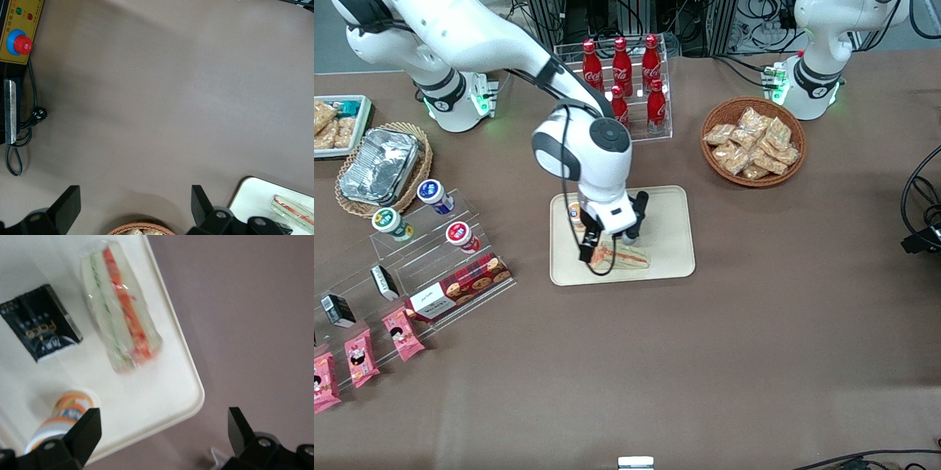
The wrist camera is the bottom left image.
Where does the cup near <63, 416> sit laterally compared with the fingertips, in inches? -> Looks like 4.6in to the left.
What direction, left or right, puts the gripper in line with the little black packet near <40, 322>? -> That's left.
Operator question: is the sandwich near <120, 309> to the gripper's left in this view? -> Yes
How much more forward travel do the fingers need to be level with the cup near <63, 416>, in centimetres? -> Approx. 7.4cm.
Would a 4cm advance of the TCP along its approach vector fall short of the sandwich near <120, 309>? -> Yes
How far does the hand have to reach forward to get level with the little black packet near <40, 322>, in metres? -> I'd say 0.085m.
